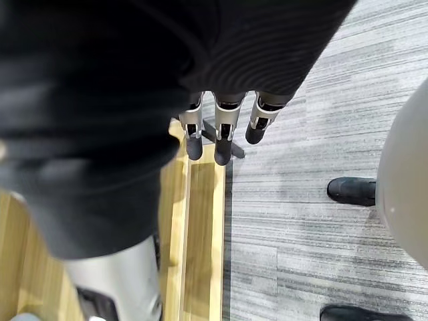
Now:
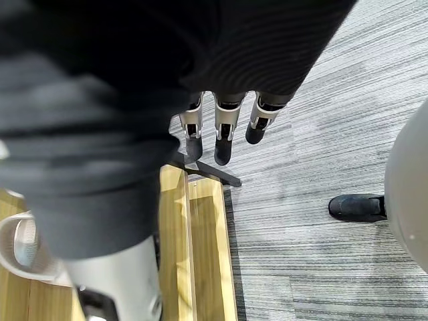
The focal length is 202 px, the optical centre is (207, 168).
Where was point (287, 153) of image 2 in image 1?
[296, 129]
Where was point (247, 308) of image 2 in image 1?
[233, 272]
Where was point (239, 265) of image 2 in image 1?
[230, 232]
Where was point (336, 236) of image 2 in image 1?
[329, 215]
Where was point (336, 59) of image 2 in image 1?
[365, 34]
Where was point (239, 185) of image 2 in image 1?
[243, 157]
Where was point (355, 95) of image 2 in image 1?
[377, 76]
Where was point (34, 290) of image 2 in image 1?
[34, 225]
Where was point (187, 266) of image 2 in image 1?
[182, 225]
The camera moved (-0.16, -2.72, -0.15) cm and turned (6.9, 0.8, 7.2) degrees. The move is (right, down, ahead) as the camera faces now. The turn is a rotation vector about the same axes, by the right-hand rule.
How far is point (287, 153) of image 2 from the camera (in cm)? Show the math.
Same point in image 1: (296, 129)
Lens distortion: small
Corrected for the turn = (296, 129) rotated by (-6.9, -0.8, -7.2) degrees = (287, 144)
Shift in y = 144 − 153 = -9 px, too small to triangulate
Estimated depth ≈ 61.3 cm
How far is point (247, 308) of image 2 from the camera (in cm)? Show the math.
Same point in image 1: (233, 272)
Lens distortion: small
Corrected for the turn = (233, 272) rotated by (-6.9, -0.8, -7.2) degrees = (247, 300)
Shift in y = 300 − 308 = -8 px, too small to triangulate
Estimated depth ≈ 59.5 cm
